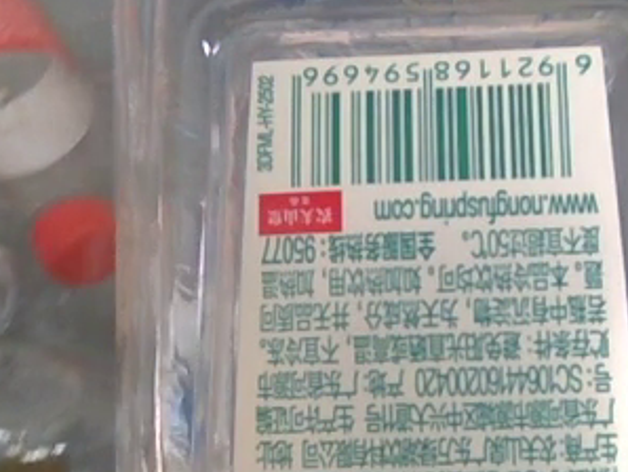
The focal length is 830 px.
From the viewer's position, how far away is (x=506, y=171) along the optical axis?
2.37 inches

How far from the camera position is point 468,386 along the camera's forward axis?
5.8 cm

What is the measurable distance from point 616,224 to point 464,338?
1.4cm

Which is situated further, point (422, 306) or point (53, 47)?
point (53, 47)

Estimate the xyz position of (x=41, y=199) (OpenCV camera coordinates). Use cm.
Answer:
(-10.9, -1.4, 36.0)

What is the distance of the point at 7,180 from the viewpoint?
1.153ft

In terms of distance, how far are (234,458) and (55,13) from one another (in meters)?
0.418

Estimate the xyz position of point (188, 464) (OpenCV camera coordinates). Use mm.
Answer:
(-9, 17, 63)

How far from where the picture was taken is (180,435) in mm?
63

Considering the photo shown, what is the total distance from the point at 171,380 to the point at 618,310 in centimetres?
3.4

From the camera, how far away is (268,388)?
6.2 centimetres

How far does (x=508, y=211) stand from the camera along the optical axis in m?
0.060

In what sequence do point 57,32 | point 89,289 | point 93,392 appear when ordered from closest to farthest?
1. point 93,392
2. point 89,289
3. point 57,32

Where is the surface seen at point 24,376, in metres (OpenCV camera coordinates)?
(-0.095, 0.047, 0.290)

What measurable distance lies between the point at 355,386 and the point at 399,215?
13mm

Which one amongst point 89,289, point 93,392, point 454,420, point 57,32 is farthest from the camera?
point 57,32

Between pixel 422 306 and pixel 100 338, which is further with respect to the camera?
pixel 100 338

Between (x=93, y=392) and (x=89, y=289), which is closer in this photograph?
(x=93, y=392)

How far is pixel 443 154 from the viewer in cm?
6.1

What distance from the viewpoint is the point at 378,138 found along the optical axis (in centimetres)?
6.3

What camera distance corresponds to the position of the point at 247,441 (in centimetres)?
6.1
